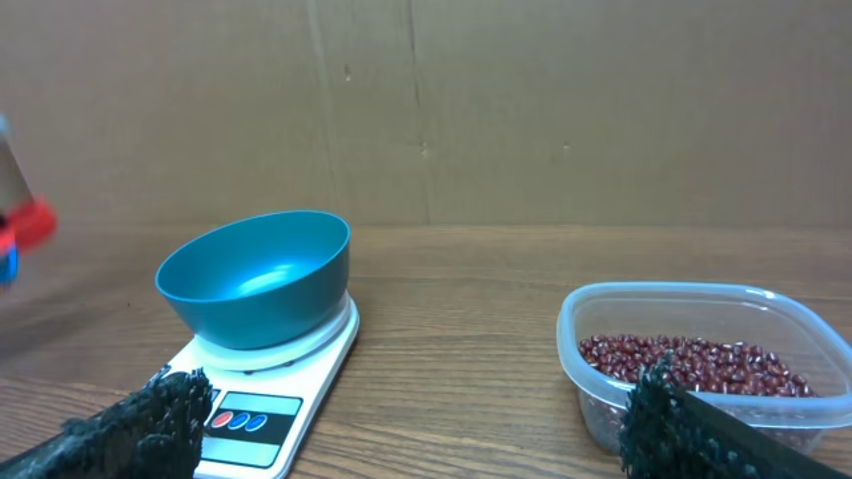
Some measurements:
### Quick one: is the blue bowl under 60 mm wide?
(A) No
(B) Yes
(A) No

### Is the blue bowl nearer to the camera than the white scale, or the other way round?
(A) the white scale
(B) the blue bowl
(A) the white scale

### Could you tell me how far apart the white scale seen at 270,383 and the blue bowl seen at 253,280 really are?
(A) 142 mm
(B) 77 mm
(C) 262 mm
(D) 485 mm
(A) 142 mm

